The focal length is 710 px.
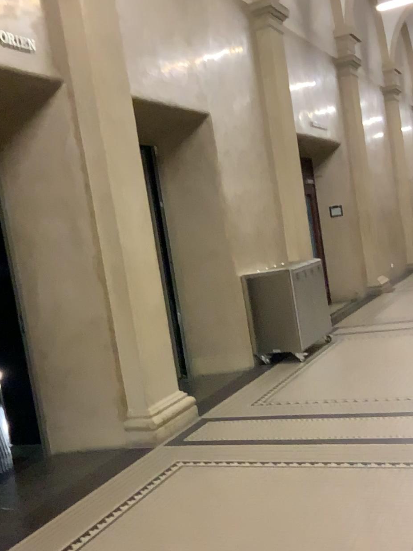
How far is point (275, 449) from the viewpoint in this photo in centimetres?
465

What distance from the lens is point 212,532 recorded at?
3474mm

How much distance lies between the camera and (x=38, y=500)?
4.34 m

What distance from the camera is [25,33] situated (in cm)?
487

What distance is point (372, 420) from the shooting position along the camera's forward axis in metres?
4.83

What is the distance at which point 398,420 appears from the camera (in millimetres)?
4719

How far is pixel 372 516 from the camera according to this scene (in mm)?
3386

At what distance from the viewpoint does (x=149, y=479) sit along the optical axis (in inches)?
173
